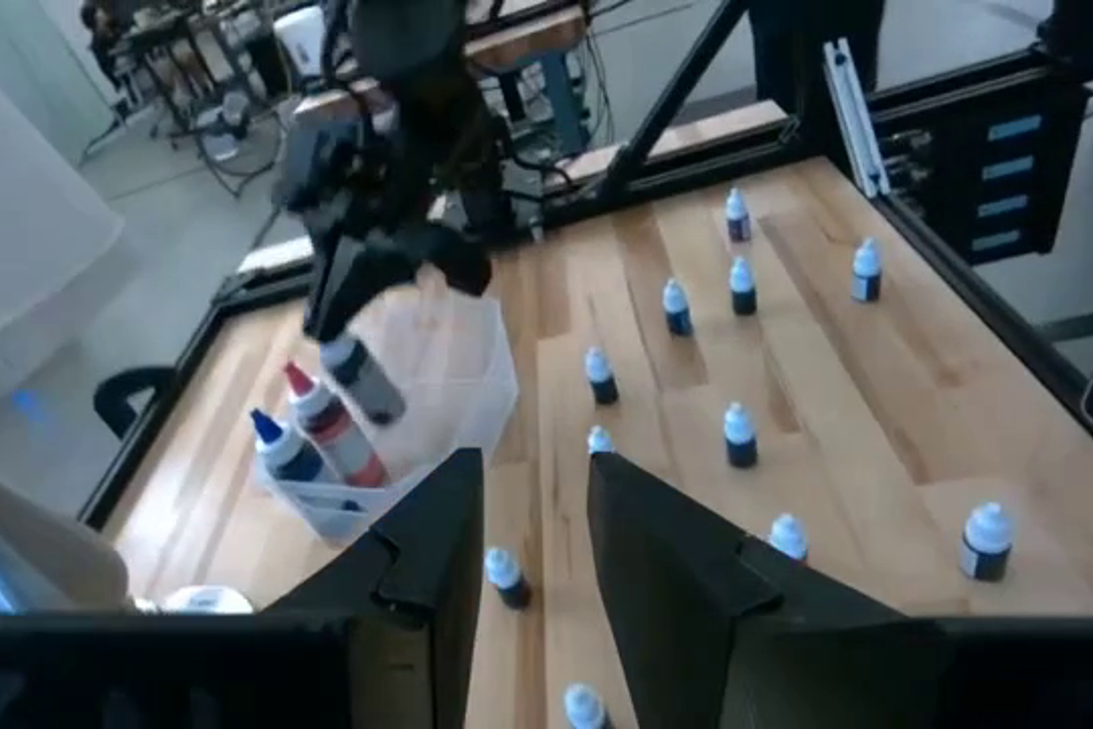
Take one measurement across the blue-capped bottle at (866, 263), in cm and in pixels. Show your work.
Real size ~ 4.8 cm
Endpoints: (864, 301), (869, 238)
Apparent size = sqrt((869 - 864)**2 + (301 - 238)**2) = 63 px
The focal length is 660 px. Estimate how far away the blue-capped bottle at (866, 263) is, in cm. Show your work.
Distance = focal length * real size / apparent size = 660 * 4.8 / 63 = 50.3 cm
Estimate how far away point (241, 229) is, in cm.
380.5
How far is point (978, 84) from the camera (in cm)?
67.9
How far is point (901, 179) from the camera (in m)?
0.711
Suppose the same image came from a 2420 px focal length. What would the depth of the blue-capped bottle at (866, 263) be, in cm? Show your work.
Distance = focal length * real size / apparent size = 2420 * 4.8 / 63 = 184.4 cm
